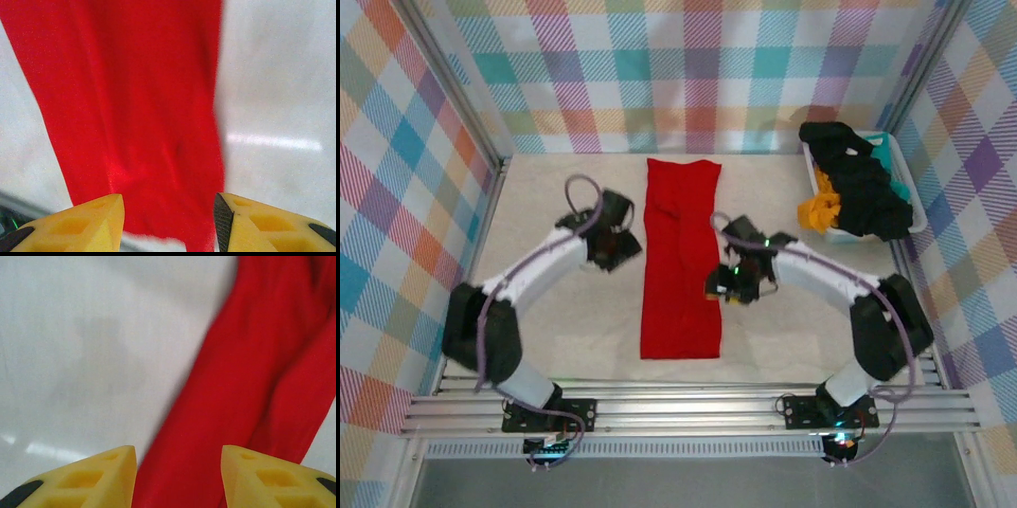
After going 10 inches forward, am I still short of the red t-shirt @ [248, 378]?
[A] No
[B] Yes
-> A
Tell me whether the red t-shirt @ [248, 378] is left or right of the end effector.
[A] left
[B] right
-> B
